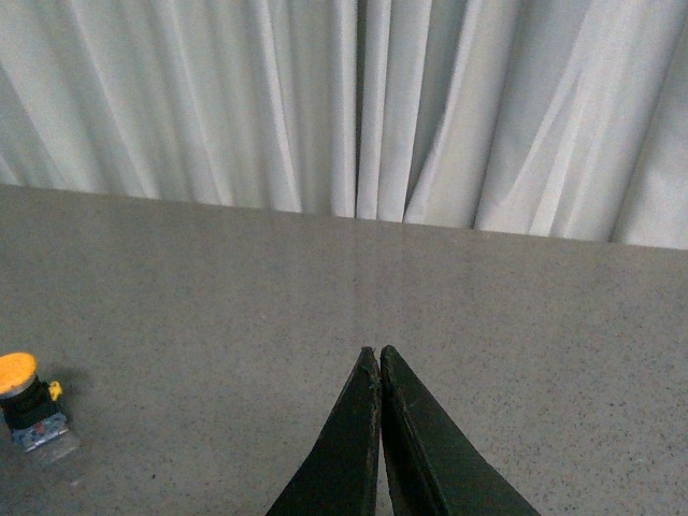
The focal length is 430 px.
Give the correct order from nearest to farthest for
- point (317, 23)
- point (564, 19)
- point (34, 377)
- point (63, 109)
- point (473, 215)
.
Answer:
1. point (34, 377)
2. point (564, 19)
3. point (317, 23)
4. point (473, 215)
5. point (63, 109)

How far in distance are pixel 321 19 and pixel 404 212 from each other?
0.28m

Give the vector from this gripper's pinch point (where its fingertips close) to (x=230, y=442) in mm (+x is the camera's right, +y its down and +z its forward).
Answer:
(-97, 118, 234)

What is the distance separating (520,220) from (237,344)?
0.41 meters

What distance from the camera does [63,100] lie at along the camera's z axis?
0.68 m

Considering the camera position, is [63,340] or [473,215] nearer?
[63,340]

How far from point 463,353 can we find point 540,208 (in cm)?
26.8

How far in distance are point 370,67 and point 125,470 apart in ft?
1.58

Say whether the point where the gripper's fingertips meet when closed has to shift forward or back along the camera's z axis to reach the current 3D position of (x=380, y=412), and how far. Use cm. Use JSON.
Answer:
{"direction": "back", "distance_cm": 1.9}

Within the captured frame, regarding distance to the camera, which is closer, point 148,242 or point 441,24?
point 441,24

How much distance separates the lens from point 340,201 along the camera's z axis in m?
0.65

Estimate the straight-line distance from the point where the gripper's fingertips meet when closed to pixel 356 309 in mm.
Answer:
374

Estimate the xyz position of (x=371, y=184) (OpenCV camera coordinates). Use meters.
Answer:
(0.039, -0.113, 0.614)

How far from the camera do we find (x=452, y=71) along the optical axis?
496mm

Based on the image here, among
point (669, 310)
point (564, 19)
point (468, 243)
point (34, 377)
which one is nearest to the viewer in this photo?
point (34, 377)

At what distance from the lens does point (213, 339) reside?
43.4 cm

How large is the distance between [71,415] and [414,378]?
0.38m

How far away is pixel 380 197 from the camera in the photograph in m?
0.63

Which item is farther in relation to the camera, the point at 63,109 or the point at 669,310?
the point at 63,109

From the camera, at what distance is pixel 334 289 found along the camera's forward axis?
50.3cm

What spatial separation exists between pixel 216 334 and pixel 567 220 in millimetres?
479

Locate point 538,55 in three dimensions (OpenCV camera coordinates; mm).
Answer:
(211, -227, 462)

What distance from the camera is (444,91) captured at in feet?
1.70

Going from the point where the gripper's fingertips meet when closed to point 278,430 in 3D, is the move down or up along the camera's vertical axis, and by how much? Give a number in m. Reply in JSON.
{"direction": "down", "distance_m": 0.112}

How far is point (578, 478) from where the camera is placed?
0.30 m

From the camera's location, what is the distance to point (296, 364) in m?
0.40

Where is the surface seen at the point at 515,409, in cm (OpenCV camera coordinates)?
(14.3, 12.2, 35.6)
